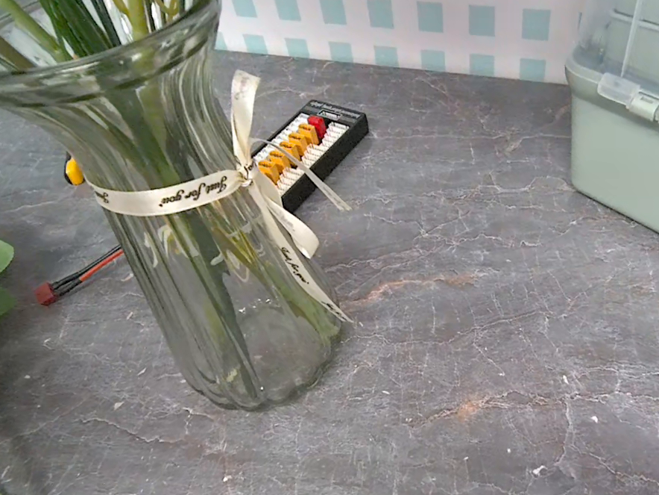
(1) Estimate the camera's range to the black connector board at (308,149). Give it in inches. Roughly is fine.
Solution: About 20 in
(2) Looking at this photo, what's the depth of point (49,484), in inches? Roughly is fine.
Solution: About 14 in
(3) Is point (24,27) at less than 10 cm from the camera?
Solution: No
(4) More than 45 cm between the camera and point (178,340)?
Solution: No
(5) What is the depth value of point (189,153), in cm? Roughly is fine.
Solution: About 24 cm
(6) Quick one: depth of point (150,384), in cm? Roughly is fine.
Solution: About 38 cm
